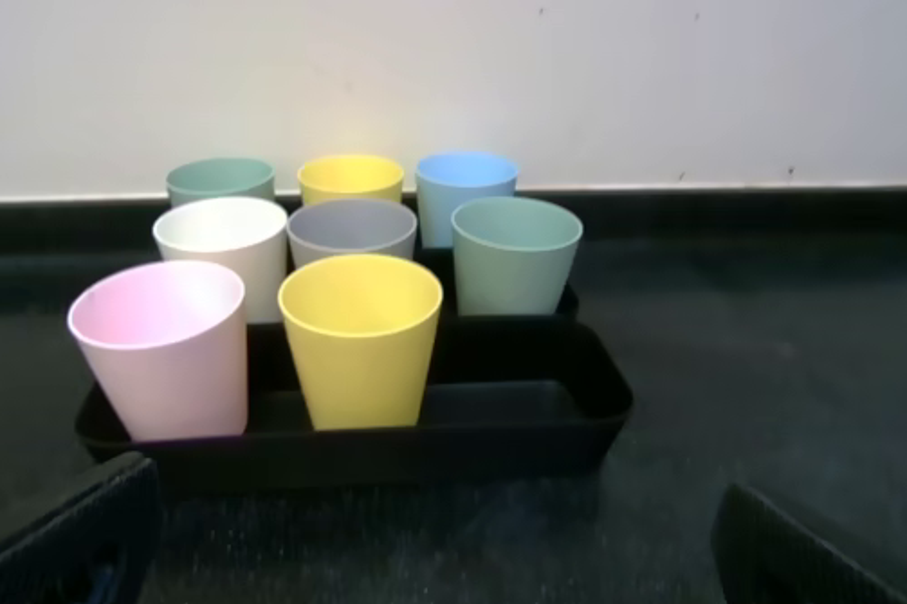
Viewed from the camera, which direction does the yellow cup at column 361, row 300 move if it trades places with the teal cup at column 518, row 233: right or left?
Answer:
right
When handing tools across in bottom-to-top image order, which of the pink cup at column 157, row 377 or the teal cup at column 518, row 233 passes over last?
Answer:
the teal cup
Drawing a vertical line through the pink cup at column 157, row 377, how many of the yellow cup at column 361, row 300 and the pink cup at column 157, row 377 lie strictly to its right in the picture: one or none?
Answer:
one
